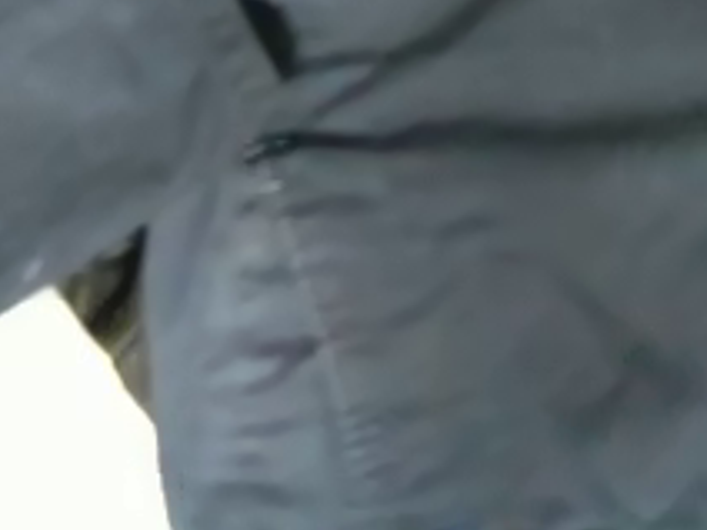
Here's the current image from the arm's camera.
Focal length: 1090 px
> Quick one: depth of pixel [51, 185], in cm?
32.1 cm
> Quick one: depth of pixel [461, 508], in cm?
36.0 cm
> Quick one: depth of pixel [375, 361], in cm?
34.6 cm
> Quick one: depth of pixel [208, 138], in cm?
32.3 cm
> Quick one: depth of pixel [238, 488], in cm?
35.2 cm
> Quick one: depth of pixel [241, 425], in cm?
34.7 cm
